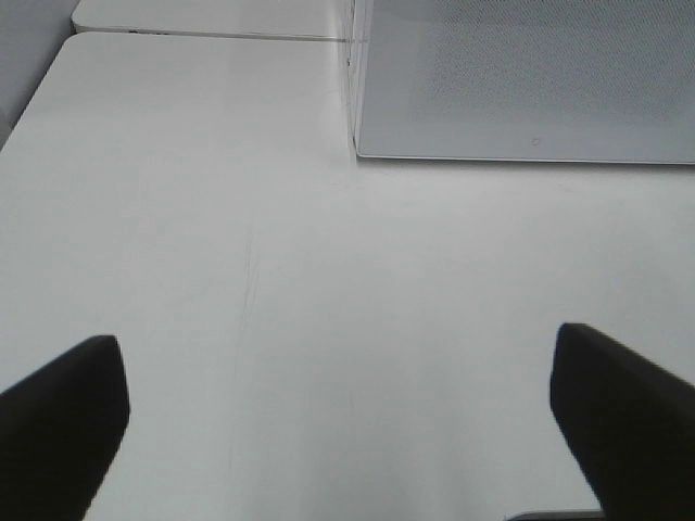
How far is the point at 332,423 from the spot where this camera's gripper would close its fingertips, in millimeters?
269

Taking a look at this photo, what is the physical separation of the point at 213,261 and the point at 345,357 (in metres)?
0.146

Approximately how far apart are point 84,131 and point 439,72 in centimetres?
37.3

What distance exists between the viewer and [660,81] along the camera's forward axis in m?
0.489

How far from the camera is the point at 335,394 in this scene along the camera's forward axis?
1.266 ft

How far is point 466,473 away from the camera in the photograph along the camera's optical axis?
35.3 cm

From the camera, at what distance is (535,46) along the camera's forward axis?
0.460 metres

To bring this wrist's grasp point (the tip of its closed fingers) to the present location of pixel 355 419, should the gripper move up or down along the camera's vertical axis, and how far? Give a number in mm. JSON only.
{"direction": "down", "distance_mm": 96}

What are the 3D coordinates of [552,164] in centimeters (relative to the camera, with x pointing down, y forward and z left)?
(-7.5, 56.1, -21.5)

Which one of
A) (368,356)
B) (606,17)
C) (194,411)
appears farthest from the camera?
(606,17)

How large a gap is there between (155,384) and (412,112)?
0.320 metres

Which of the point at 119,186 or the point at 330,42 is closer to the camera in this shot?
the point at 119,186

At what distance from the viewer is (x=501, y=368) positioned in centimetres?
40.4

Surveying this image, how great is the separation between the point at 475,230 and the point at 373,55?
18.1cm

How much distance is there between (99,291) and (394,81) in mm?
305

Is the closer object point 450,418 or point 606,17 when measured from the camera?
point 450,418

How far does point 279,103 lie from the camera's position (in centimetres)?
61.5

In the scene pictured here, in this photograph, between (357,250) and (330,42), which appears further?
(330,42)

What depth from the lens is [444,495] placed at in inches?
13.51

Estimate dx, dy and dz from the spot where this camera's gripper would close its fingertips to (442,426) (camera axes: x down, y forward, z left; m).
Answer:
(0.100, 0.253, -0.067)

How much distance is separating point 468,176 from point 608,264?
0.153 m

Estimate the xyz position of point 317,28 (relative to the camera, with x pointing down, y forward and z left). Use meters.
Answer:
(-0.282, 0.731, 0.038)

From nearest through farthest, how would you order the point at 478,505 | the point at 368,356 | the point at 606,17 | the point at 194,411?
1. the point at 478,505
2. the point at 194,411
3. the point at 368,356
4. the point at 606,17

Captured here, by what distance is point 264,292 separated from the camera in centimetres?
44.2

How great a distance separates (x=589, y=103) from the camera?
505 mm

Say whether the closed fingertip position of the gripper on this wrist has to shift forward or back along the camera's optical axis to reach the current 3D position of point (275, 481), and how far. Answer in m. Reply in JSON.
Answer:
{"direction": "forward", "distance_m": 0.225}

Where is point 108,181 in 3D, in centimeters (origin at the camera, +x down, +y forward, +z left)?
(-5.3, 52.2, 23.0)
